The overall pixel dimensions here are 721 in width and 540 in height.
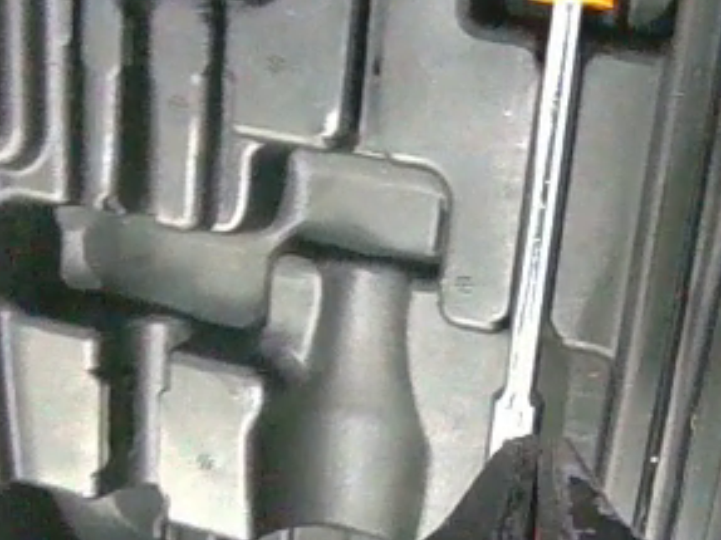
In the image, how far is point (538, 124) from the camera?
0.155 metres

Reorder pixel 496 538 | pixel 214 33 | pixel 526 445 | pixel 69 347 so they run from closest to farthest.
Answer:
pixel 496 538
pixel 526 445
pixel 214 33
pixel 69 347

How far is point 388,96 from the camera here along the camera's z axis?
0.566ft

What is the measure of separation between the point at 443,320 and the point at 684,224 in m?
0.048

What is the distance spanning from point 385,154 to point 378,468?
0.065m

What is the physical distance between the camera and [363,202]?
18.7cm

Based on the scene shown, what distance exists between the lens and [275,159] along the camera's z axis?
191 mm

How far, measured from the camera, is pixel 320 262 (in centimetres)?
19.2

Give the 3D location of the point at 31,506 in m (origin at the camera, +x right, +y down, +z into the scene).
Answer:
(-0.072, 0.053, 0.232)

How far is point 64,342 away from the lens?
0.682 ft

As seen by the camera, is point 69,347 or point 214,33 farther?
point 69,347

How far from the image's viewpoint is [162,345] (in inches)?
8.21

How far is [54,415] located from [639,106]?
0.441ft

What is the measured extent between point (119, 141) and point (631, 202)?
96 mm

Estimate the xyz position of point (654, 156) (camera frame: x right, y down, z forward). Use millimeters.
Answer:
(45, -18, 149)

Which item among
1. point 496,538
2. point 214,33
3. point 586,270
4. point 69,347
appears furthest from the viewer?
point 69,347

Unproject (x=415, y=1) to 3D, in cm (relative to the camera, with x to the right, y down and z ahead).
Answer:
(0.9, -4.4, 16.4)

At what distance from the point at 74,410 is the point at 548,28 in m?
0.122

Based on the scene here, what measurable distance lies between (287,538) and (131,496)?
0.036 meters

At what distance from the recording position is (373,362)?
194mm

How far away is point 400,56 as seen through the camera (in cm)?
16.8

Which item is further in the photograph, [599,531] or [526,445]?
[526,445]
